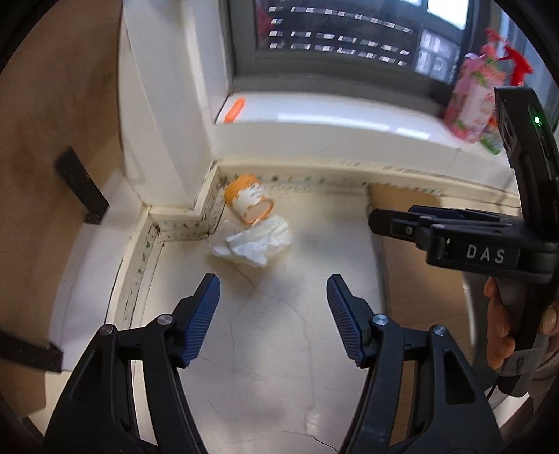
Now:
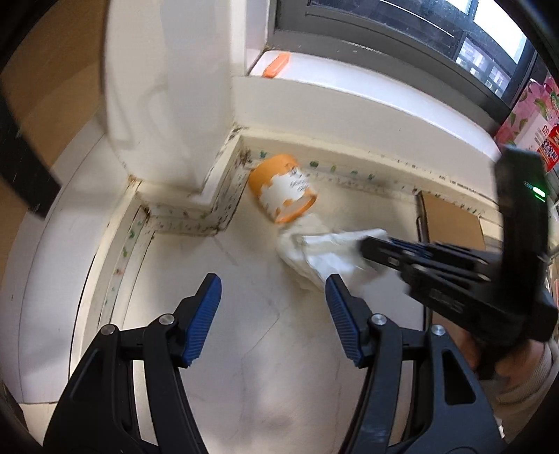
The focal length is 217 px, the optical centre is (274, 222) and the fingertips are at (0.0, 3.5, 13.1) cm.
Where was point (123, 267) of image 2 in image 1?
[143, 268]
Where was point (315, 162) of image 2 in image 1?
[275, 177]
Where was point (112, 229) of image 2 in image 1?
[134, 241]
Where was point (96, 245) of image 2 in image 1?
[123, 252]
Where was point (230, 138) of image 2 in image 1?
[210, 168]
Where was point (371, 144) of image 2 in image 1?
[319, 154]
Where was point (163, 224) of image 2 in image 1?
[170, 235]
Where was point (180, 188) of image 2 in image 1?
[179, 207]
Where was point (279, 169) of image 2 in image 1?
[242, 185]
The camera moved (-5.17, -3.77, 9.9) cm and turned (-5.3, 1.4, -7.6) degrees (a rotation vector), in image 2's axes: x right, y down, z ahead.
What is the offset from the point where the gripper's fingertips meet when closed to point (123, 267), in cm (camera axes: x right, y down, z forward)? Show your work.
Same point in image 1: (143, 268)
Lens distortion: too large to triangulate
Depth by eye ≈ 22.6 cm
Right of the camera ≈ -19.5 cm
Down from the camera ≈ 5.8 cm
From the fingertips = (right, down, depth) − fingertips = (-19.5, 5.8, 22.6) − (0.0, 3.5, 13.1) = (-19.5, 2.3, 9.5) cm
Between the fingers? no
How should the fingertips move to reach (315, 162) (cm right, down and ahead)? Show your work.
Same point in image 1: (275, 177)
Lens distortion: small
Without the rotation = (275, 177) rotated by (5.3, -1.4, 7.6) degrees = (277, 156)
Disparity in x = 277 − 315 = -38 px
Pixels from centre = 277 − 274 = 3 px
Depth = (focal length × move right − pixels from centre × move ahead) ÷ disparity = (217 × (-5.17) − 3 × 9.9) ÷ (-38) = (-1121.89 − 29.7) ÷ (-38) = -1151.59 ÷ (-38) = 30.3 cm
Right of the camera ≈ 5.9 cm
Down from the camera ≈ -8.7 cm
From the fingertips = (right, down, depth) − fingertips = (5.9, -8.7, 30.3) − (0.0, 3.5, 13.1) = (5.9, -12.2, 17.2) cm
Between the fingers? no
